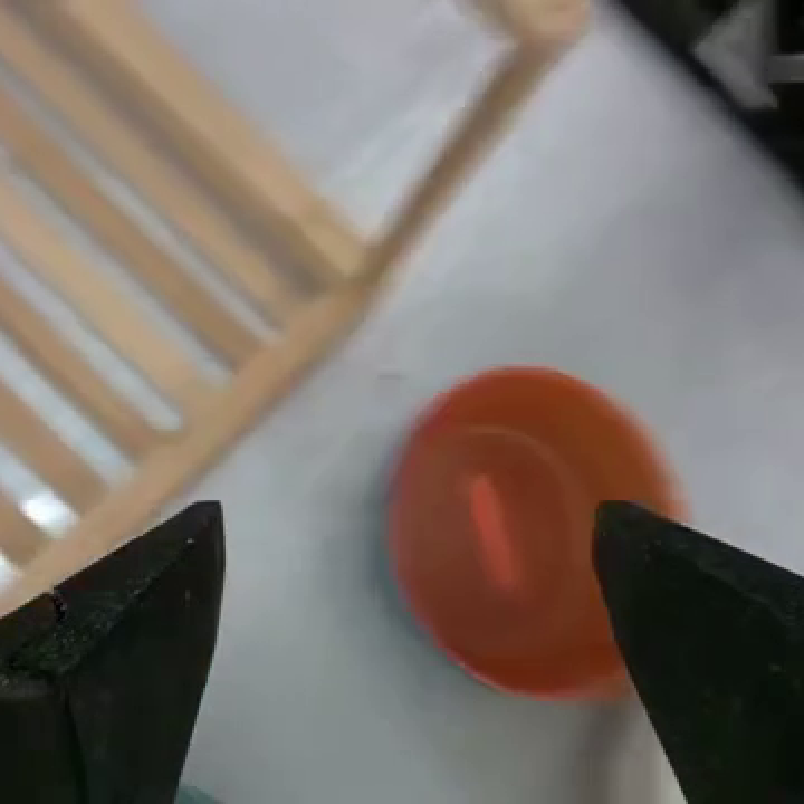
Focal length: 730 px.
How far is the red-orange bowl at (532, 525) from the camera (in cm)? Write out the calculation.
Real size: about 12.8 cm
Opposite edges: (481, 679), (573, 375)
Size in pixels = sqrt((573 - 481)^2 + (679 - 375)^2) = 318 px
Distance from the camera = focal length * real size / size in pixels = 730 * 12.8 / 318 = 29.4 cm
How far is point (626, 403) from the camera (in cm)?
34.3
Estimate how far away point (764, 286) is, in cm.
39.0
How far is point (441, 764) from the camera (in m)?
0.273
